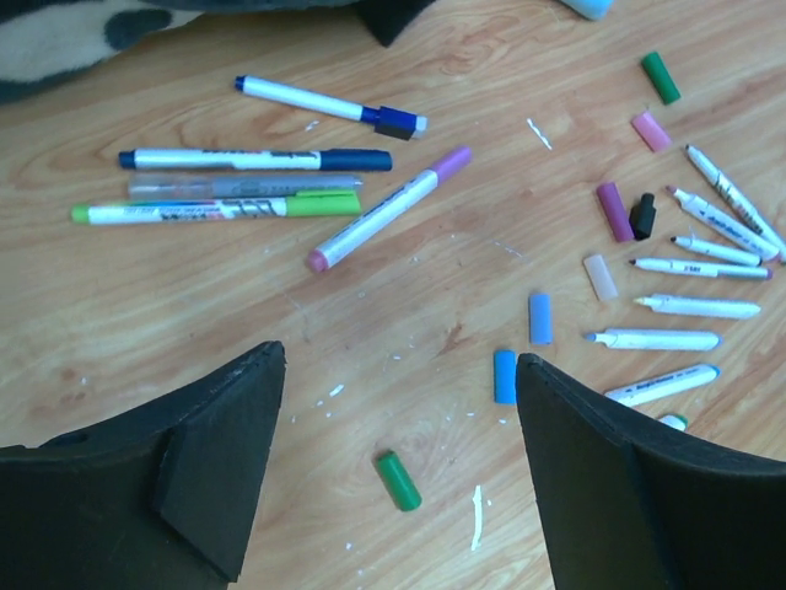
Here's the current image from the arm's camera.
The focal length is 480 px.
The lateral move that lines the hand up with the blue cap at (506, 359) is 0.06 meters to the right.
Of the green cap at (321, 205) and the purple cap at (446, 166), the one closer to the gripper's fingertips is the green cap.
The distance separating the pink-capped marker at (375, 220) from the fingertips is 0.14 meters.
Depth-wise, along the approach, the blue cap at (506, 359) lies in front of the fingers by 0.07 meters.
